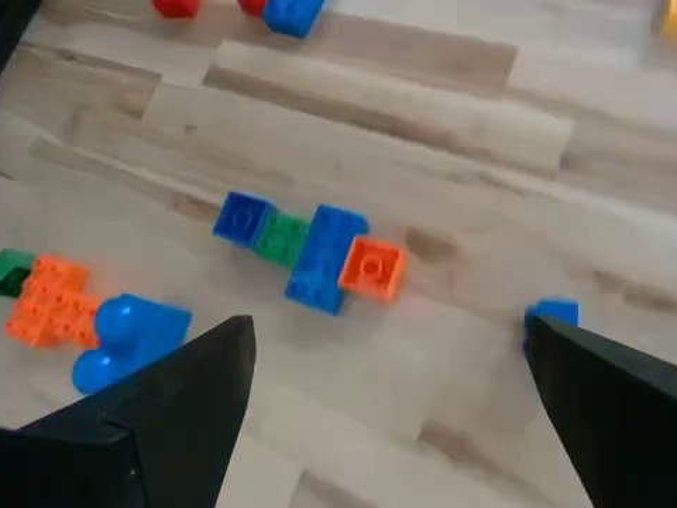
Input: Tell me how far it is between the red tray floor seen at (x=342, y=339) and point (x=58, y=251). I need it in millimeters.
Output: I can't tell, because I don't see any red tray floor.
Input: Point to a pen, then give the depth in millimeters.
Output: There isn't a pen in this view.
Input: The pale wooden bench seen at (x=457, y=155) is how far from the camera in millimeters?
Output: Approximately 303 mm.
Input: Point (x=463, y=137) is how far from the camera in millimeters?
Output: Point (x=463, y=137) sits about 305 mm away.
Input: Tell me the distance between point (x=535, y=294) and point (x=529, y=116). I need it in millimeters.
Output: Just about 117 mm.
